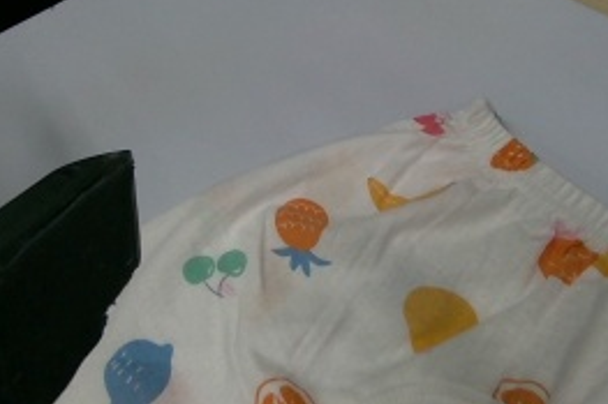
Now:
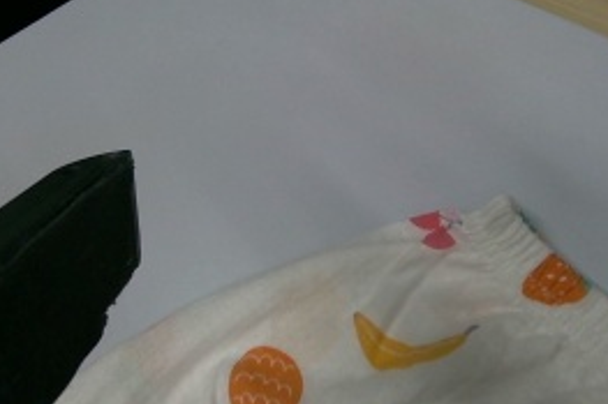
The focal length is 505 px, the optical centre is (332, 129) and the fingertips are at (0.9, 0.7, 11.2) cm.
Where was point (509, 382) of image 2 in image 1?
[474, 215]
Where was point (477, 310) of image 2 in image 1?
[457, 175]
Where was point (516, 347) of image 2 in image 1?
[481, 195]
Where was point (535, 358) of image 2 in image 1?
[493, 202]
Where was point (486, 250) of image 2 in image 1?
[467, 137]
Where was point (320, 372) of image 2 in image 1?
[341, 214]
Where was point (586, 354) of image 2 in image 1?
[529, 199]
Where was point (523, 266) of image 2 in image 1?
[493, 147]
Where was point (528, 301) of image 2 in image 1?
[493, 169]
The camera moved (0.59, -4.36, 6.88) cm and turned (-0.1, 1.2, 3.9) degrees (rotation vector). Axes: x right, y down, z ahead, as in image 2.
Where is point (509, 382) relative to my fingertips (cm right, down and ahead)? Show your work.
Match in image 1: (474, 215)
Lens distortion: small
Corrected for the turn = (474, 215) rotated by (0.1, -1.2, -3.9) degrees = (468, 204)
Disparity in y = 204 − 382 = -178 px
Pixels from centre = 204 − 129 = 75 px
Depth = (focal length × move down − pixels from centre × move ahead) ÷ disparity = (505 × (-4.36) − 75 × 6.88) ÷ (-178) = (-2201.8 − 516) ÷ (-178) = -2717.8 ÷ (-178) = 15.3 cm
Right of the camera = (x − centre x) × depth ÷ focal length = (509 − 332) × 15.3 ÷ 505 = 5.4 cm
Down from the camera = (y − centre y) × depth ÷ focal length = (382 − 129) × 15.3 ÷ 505 = 7.7 cm
Offset = (right, down, depth) − fingertips = (5.4, 7.7, 15.3) − (0.9, 0.7, 11.2) = (4.5, 7.0, 4.1) cm
If I closed now, would that point be between the fingertips? no
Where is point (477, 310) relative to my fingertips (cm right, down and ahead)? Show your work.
Match in image 1: (457, 175)
Lens distortion: small
Corrected for the turn = (457, 175) rotated by (0.1, -1.2, -3.9) degrees = (449, 166)
Disparity in y = 166 − 310 = -144 px
Pixels from centre = 166 − 129 = 37 px
Depth = (focal length × move down − pixels from centre × move ahead) ÷ disparity = (505 × (-4.36) − 37 × 6.88) ÷ (-144) = (-2201.8 − 254.56) ÷ (-144) = -2456.36 ÷ (-144) = 17.1 cm
Right of the camera = (x − centre x) × depth ÷ focal length = (477 − 332) × 17.1 ÷ 505 = 4.9 cm
Down from the camera = (y − centre y) × depth ÷ focal length = (310 − 129) × 17.1 ÷ 505 = 6.1 cm
Offset = (right, down, depth) − fingertips = (4.9, 6.1, 17.1) − (0.9, 0.7, 11.2) = (4.0, 5.4, 5.9) cm
If I closed now, would that point be between the fingertips? no
